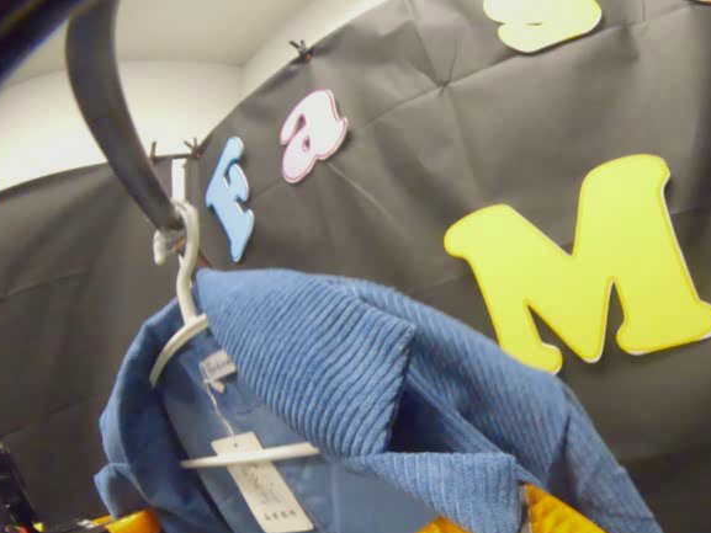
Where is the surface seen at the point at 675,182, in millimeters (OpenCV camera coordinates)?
(399, -152, 386)

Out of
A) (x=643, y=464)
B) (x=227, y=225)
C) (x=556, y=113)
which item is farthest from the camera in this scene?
(x=227, y=225)

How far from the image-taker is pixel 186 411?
0.28 m

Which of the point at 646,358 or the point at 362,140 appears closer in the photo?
the point at 646,358

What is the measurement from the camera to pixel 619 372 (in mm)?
417

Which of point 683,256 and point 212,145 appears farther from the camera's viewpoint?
point 212,145

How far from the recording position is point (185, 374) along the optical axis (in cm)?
27.3

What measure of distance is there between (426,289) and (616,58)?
1.810 ft

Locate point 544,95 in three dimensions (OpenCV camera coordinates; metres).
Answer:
(0.270, -0.335, 0.543)

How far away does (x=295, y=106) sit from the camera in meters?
0.95

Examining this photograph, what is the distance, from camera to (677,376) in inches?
14.19

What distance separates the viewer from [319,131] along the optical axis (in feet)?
2.86

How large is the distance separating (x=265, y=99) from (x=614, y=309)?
1.06m

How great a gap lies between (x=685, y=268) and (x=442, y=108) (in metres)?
0.52

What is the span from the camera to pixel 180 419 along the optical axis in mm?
277

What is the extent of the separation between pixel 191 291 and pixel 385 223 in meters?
0.50

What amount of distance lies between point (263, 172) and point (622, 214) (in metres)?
0.83

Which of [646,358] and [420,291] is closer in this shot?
[646,358]

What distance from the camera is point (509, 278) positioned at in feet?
1.75

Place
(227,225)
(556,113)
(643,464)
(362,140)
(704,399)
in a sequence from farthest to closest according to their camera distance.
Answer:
(227,225) > (362,140) > (556,113) > (643,464) > (704,399)

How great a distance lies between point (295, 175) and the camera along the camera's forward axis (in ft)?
2.96

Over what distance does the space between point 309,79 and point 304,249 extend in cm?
52.1

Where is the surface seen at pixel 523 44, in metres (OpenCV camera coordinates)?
(0.244, -0.480, 0.578)
